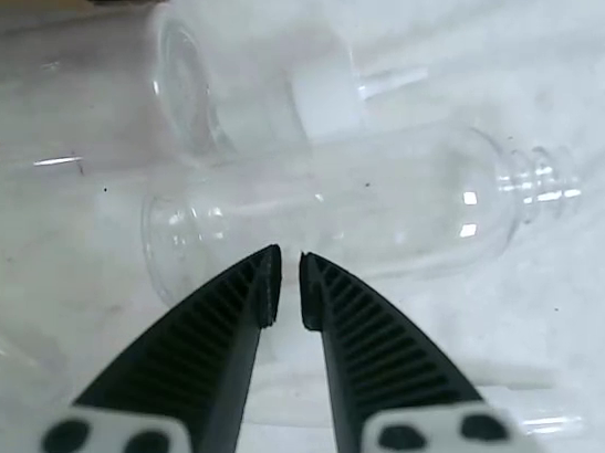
Please report the distance between the lens and the spot at pixel 105,103. Tell me briefly.

145 millimetres.

If I'm looking through this camera, how far away is the bare-necked bottle @ 362,207? Tell me briefly.

Roughly 155 millimetres.

How far does the spot at pixel 296,31 lie from the point of view of this shot? Tell me briefly.

135 millimetres.

